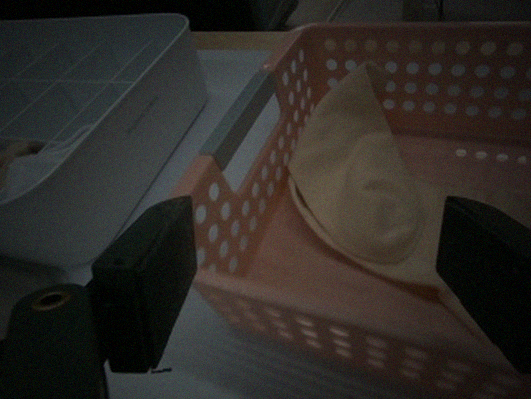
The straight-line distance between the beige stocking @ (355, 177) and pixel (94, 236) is 18.3 centimeters.
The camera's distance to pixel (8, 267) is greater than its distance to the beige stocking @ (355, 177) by 5.1 centimeters.
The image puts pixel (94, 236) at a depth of 25.8 centimeters.
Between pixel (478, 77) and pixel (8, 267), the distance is 36.1 centimeters.
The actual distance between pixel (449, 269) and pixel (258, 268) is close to 15.0 centimeters.
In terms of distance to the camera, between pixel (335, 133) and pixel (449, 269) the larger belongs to pixel (335, 133).
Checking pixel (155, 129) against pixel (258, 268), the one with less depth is pixel (258, 268).
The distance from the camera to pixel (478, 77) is 23.4 centimeters.
